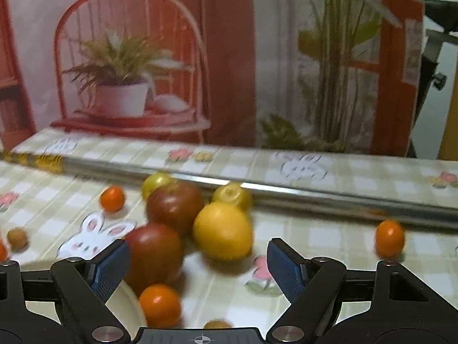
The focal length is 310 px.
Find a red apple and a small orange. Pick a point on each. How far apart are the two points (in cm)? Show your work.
Red apple: at (155, 257), depth ≈ 25.6 cm
Small orange: at (160, 305), depth ≈ 23.2 cm
Difference across the image ≈ 3.5 cm
Depth difference = 25.6 - 23.2 = 2.4 cm
Total distance = sqrt(difference across the image^2 + depth difference^2) = sqrt(3.5^2 + 2.4^2) = 4.2 cm
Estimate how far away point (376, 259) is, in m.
0.279
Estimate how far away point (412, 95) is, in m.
0.567
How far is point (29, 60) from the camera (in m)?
0.735
